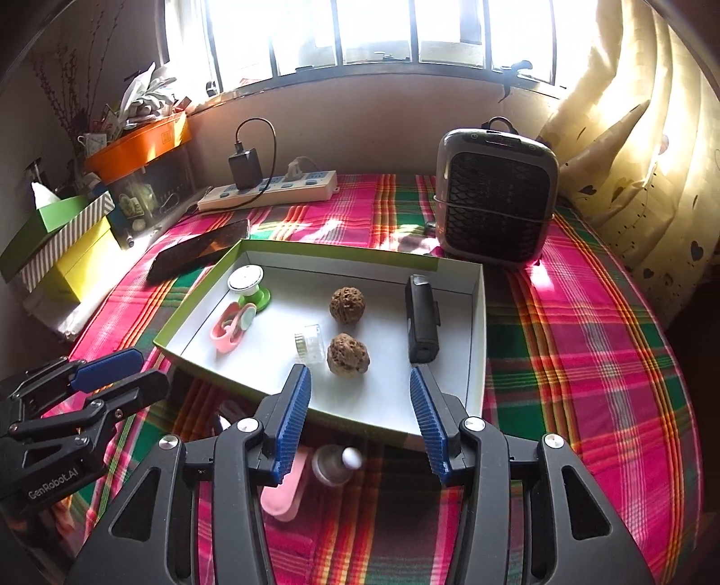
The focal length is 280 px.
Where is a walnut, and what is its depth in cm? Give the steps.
Position in the image: (348, 358)
Edges: (328, 347), (368, 367)
Apparent size = √((368 - 328)² + (367 - 347)²) = 45 px
True size ≈ 2.9 cm
Depth = focal length · true size / apparent size = 280 · 2.9 / 45 = 18.0 cm
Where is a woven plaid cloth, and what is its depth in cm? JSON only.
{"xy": [581, 362], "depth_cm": 17.3}
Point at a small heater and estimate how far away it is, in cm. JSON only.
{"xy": [496, 190], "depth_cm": 20.7}
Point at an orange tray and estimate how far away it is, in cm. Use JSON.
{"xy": [148, 143], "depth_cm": 35.4}
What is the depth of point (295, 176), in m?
0.418
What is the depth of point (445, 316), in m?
0.221
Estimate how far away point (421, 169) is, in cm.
48.6
